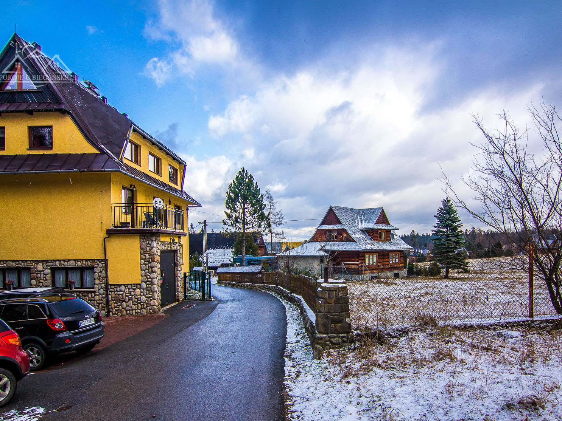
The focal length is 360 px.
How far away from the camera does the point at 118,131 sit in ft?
59.6

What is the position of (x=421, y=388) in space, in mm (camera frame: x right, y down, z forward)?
(2000, 2528, 4909)

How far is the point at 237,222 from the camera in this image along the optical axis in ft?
163

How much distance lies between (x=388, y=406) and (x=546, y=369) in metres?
2.62

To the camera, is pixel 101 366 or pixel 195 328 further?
pixel 195 328

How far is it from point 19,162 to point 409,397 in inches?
681

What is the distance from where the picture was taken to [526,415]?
3.89m

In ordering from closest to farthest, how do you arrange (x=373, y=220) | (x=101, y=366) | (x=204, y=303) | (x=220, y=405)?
(x=220, y=405) < (x=101, y=366) < (x=204, y=303) < (x=373, y=220)

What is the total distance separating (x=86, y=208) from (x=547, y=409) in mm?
16555

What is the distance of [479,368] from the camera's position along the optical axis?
5297mm

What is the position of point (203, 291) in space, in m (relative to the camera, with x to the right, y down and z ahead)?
(-4.42, 4.72, 21.33)

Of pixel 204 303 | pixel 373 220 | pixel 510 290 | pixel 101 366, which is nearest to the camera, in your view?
pixel 101 366

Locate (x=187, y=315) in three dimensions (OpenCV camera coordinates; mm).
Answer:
(-3909, 4463, 15597)

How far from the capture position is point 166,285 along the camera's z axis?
60.1 ft

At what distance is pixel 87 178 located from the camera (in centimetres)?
1579

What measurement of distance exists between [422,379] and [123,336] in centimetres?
990

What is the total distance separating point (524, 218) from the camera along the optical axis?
24.5 feet

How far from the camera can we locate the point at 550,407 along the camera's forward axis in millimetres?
3962

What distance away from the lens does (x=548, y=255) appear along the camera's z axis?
7223mm

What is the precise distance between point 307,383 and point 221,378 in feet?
5.85

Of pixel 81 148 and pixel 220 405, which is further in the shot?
pixel 81 148

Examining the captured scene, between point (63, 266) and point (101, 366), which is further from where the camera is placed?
point (63, 266)

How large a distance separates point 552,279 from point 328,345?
17.0 feet
